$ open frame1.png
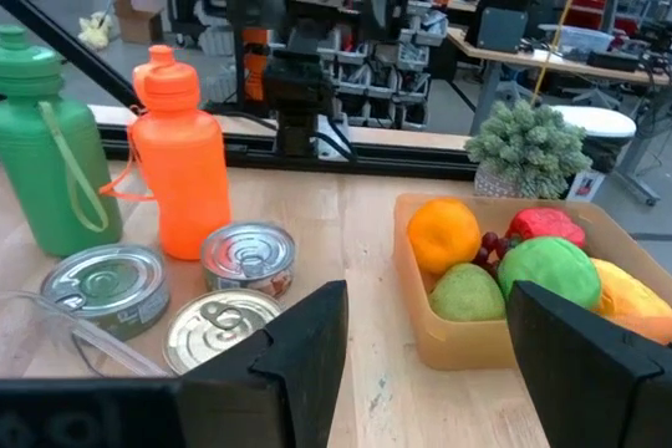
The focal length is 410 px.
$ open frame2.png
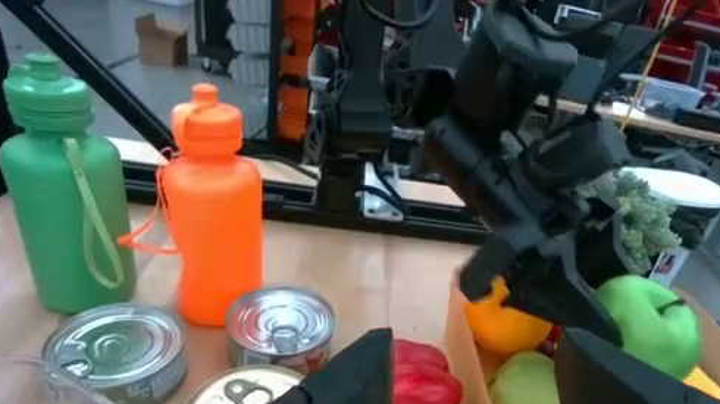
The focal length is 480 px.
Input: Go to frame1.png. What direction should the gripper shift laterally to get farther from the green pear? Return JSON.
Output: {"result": "left"}
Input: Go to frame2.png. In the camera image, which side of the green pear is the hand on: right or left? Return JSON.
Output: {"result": "left"}
